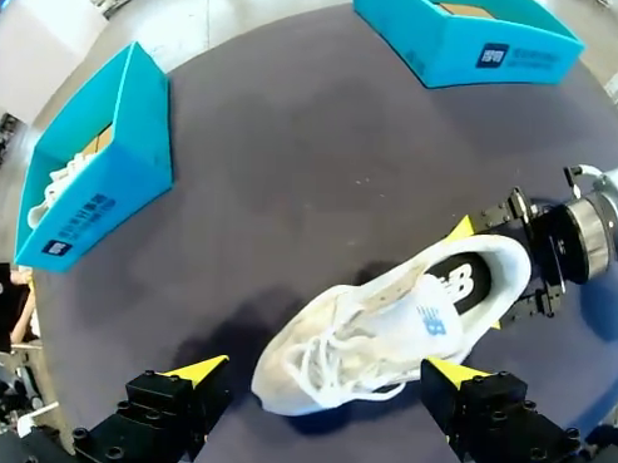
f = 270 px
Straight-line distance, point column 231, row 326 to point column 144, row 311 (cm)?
15.1 cm
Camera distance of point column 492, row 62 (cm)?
27.3 cm
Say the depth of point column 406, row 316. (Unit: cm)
17.5 cm
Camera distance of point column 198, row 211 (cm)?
34.3 cm
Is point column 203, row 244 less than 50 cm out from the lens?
Yes
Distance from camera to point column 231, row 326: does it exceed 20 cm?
Yes
